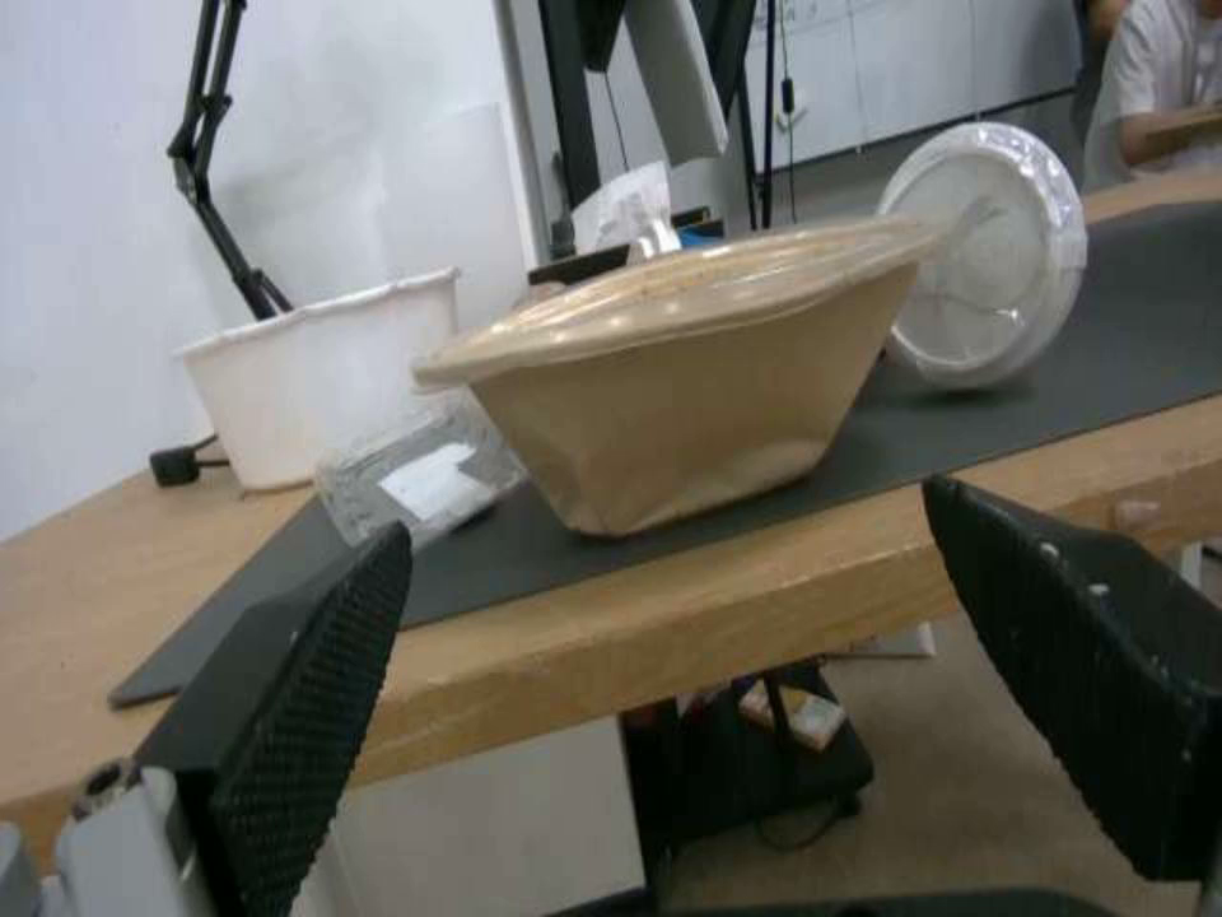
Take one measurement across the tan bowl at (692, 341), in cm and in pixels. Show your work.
Real size ≈ 11.5 cm
Edge pixels: (664, 255), (745, 497)
Size in pixels = √((745 - 664)² + (497 - 255)²) = 255 px
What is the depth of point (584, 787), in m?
0.976
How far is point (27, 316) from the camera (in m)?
0.752
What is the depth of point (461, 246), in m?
0.768
